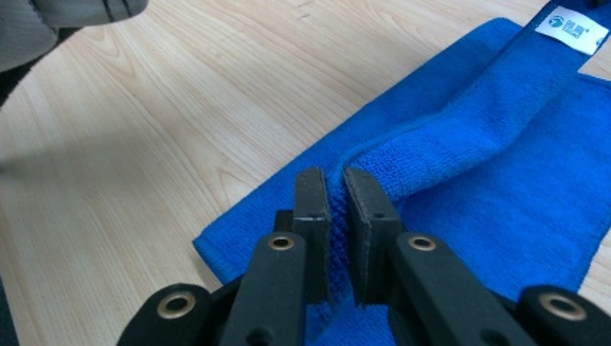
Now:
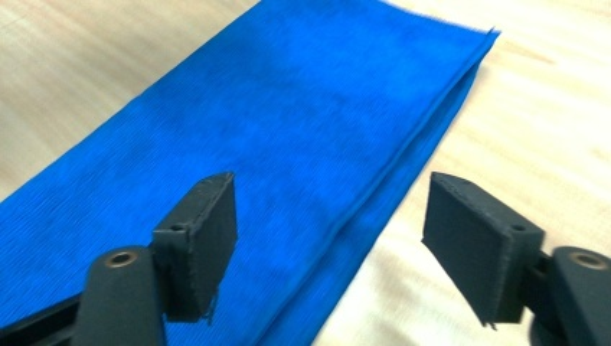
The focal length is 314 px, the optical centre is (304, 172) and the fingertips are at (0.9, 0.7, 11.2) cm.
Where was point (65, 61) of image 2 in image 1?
[284, 68]
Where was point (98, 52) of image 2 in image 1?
[310, 65]
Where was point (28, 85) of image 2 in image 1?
[260, 85]
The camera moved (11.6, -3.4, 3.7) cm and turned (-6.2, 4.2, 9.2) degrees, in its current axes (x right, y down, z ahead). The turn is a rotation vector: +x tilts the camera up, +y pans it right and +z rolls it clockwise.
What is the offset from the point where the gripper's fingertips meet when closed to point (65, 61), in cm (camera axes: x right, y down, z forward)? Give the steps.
In image 1: (284, 68)
Lens distortion: small
With the camera's turn undone = (284, 68) rotated by (6.2, -4.2, -9.2) degrees = (239, 34)
Shift in x = 239 - 65 = 174 px
Pixels from centre = 239 - 304 = -65 px
Depth = (focal length · move right - pixels from centre · move ahead) / shift = (314 · 11.6 - (-65) · 3.7) / 174 = (3642.4 - (-240.5)) / 174 = 3882.9 / 174 = 22.3 cm
Right of the camera ≈ -17.2 cm
Down from the camera ≈ -8.0 cm
Offset = (right, down, depth) - fingertips = (-17.2, -8.0, 22.3) - (0.9, 0.7, 11.2) = (-18.1, -8.7, 11.1) cm
Between the fingers? no
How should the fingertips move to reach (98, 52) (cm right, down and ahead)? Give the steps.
In image 1: (310, 65)
Lens distortion: small
With the camera's turn undone = (310, 65) rotated by (6.2, -4.2, -9.2) degrees = (266, 27)
Shift in x = 266 - 98 = 168 px
Pixels from centre = 266 - 304 = -38 px
Depth = (focal length · move right - pixels from centre · move ahead) / shift = (314 · 11.6 - (-38) · 3.7) / 168 = (3642.4 - (-140.6)) / 168 = 3783 / 168 = 22.5 cm
Right of the camera ≈ -14.9 cm
Down from the camera ≈ -8.7 cm
Offset = (right, down, depth) - fingertips = (-14.9, -8.7, 22.5) - (0.9, 0.7, 11.2) = (-15.8, -9.4, 11.3) cm
Between the fingers? no
